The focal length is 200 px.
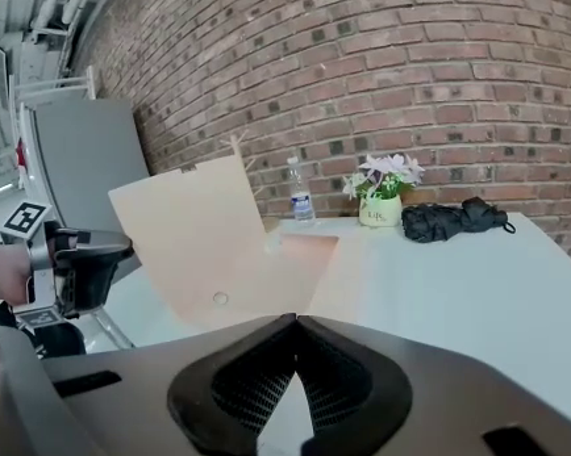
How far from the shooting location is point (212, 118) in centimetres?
71.3

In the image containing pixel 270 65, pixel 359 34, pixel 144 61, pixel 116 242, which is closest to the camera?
pixel 116 242

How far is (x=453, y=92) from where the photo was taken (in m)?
0.361

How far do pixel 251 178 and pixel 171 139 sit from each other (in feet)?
1.648

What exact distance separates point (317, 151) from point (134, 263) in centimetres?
100.5

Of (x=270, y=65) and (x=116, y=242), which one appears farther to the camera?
(x=270, y=65)

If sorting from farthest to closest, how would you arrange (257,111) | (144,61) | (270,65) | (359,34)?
(144,61)
(257,111)
(270,65)
(359,34)

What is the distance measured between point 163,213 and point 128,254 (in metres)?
0.086

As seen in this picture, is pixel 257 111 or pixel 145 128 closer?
pixel 257 111

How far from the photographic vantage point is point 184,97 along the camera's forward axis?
719 mm

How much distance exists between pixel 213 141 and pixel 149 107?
0.512m

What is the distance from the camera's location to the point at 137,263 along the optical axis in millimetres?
889

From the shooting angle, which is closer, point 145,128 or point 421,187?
point 421,187

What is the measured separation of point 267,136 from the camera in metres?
0.653

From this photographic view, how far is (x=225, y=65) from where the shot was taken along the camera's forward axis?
58.6cm

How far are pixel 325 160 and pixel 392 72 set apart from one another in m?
0.333

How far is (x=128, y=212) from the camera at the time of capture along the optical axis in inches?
10.13

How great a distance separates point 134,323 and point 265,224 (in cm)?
50.5

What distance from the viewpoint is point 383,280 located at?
13.59 inches

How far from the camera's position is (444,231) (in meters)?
0.364

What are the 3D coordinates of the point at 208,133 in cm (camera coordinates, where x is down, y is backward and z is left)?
(-39.3, -75.2, 32.7)

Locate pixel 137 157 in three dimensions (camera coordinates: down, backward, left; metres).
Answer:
(-0.361, -0.873, 0.782)

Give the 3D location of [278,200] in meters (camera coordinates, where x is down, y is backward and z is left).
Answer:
(-0.106, -0.755, 0.028)
